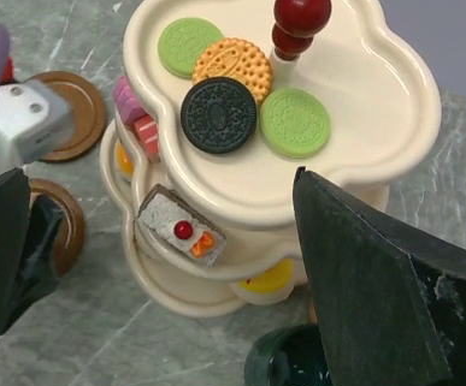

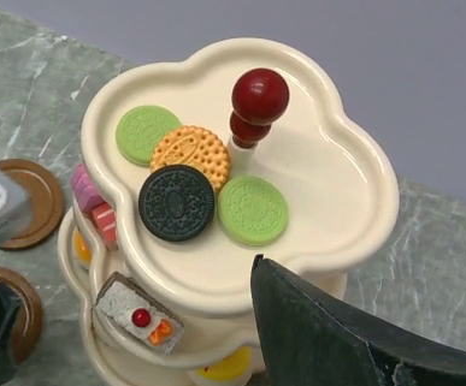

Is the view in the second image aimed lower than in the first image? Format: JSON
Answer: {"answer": "no"}
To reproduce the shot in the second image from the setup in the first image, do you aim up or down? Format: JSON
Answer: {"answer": "up"}
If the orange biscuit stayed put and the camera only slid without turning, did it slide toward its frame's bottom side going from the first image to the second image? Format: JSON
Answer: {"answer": "no"}
